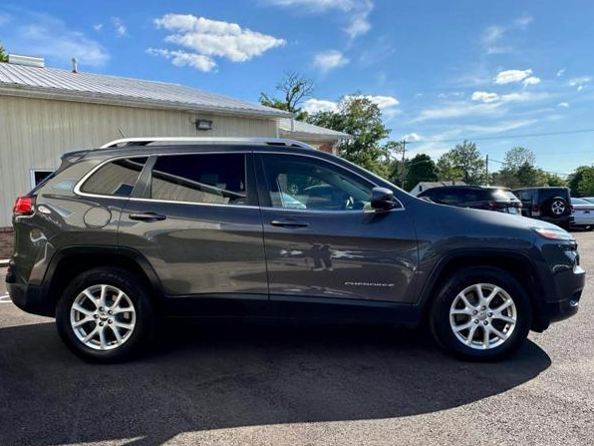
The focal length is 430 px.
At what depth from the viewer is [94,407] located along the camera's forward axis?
9.70 feet

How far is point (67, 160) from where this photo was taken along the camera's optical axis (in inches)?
156

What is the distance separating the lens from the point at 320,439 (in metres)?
2.56

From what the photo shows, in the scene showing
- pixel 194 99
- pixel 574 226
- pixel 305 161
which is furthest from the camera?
pixel 574 226

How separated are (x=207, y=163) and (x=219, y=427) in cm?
213

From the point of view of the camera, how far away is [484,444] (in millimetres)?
2516

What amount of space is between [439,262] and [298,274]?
117cm

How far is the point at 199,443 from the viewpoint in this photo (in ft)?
8.31

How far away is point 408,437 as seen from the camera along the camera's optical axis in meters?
2.59

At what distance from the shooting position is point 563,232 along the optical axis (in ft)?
12.5

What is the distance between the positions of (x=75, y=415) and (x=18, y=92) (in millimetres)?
8883

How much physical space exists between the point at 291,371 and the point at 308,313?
19.2 inches

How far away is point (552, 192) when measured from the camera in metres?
16.0

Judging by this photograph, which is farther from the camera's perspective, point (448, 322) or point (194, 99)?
point (194, 99)

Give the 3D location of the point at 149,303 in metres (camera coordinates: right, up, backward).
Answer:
(-1.24, -0.68, -3.66)

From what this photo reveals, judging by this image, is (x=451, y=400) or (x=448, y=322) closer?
(x=451, y=400)

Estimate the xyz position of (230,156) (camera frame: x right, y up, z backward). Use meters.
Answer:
(-0.58, 0.58, -3.78)

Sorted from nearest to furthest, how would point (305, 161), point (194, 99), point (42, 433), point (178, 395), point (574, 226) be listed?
1. point (42, 433)
2. point (178, 395)
3. point (305, 161)
4. point (194, 99)
5. point (574, 226)

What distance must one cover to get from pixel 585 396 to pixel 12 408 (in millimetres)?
4062

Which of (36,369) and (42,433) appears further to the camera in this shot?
(36,369)

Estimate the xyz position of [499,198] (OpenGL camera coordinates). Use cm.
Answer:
(533, 65, -1121)

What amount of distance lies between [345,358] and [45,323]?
3.45 m

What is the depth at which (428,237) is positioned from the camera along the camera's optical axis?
3.54 metres
